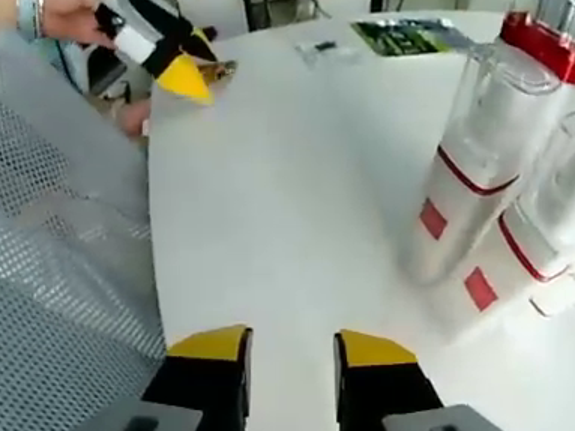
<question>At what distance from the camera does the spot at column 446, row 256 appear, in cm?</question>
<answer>Maybe 12.4 cm.</answer>
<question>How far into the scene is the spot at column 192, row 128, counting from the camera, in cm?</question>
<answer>About 25.4 cm.</answer>
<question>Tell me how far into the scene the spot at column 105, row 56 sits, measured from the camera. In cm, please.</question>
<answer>The depth is 104.2 cm.</answer>
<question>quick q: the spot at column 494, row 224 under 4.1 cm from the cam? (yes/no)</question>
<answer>No.</answer>
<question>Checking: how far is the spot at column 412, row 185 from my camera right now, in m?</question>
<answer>0.199 m.</answer>
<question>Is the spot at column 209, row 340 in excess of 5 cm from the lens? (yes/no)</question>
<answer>Yes.</answer>
